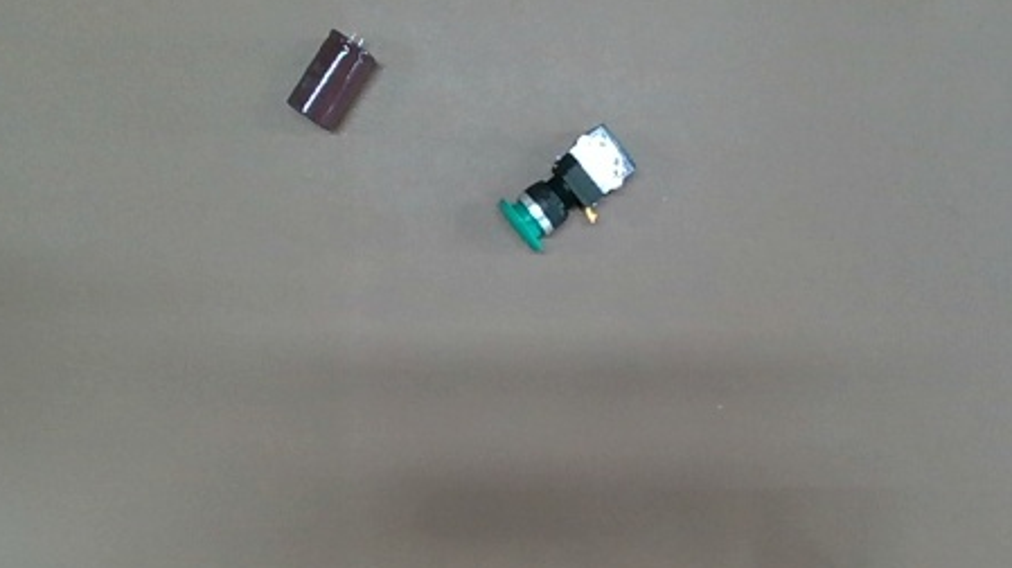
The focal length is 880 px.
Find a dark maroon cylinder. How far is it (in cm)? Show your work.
Location: (341, 66)
Edge pixels: (309, 116), (360, 40)
Size in the image = √((360 - 309)² + (116 - 40)²) = 92 px
Physical size ≈ 5.3 cm
Distance from the camera = focal length · physical size / size in the image = 880 · 5.3 / 92 = 50.7 cm
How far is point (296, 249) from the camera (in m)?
0.54
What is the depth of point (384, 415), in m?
0.56
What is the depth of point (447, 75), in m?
0.53
